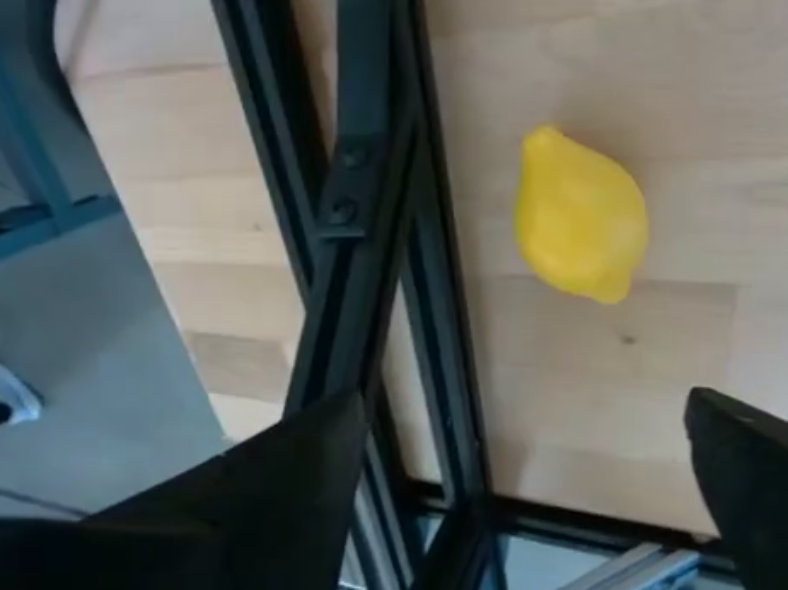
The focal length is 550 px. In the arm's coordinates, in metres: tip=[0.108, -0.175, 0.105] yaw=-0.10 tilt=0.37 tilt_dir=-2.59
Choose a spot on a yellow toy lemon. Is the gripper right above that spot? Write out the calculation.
Yellow toy lemon: at (582, 217)
Where the gripper would land: (566, 238)
Gap right in the image ≈ 0.004 m
Gap up in the image ≈ 0.006 m
Image right, in the arm's axes = (cos(yaw), sin(yaw)) = (cos(-0.10), sin(-0.10)) = (0.995, -0.100)
Image up, in the arm's axes = (-sin(yaw), cos(yaw)) = (0.100, 0.995)
Move = gap right · image right + gap up · image up = 0.004 · (0.995, -0.100) + 0.006 · (0.100, 0.995) = (0.005, 0.006) m
Goal = tip + move = (0.108, -0.175) + (0.005, 0.006) = (0.113, -0.169) m
Distance to move = √(0.005² + 0.006²) = 0.008 m
Lined up (within 0.02 m)? 0.008 < 0.02, so yes
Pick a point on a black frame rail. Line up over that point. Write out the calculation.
Black frame rail: at (370, 205)
Where the gripper would land: (566, 238)
Gap right in the image ≈ -0.058 m
Gap up in the image ≈ 0.012 m
Image right, in the arm's axes = (cos(yaw), sin(yaw)) = (cos(-0.10), sin(-0.10)) = (0.995, -0.100)
Image up, in the arm's axes = (-sin(yaw), cos(yaw)) = (0.100, 0.995)
Move = gap right · image right + gap up · image up = -0.058 · (0.995, -0.100) + 0.012 · (0.100, 0.995) = (-0.057, 0.018) m
Goal = tip + move = (0.108, -0.175) + (-0.057, 0.018) = (0.051, -0.157) m
Distance to move = √((-0.057)² + 0.018²) = 0.060 m
Lined up already (within 0.02 m)? 0.060 ≥ 0.02, so no
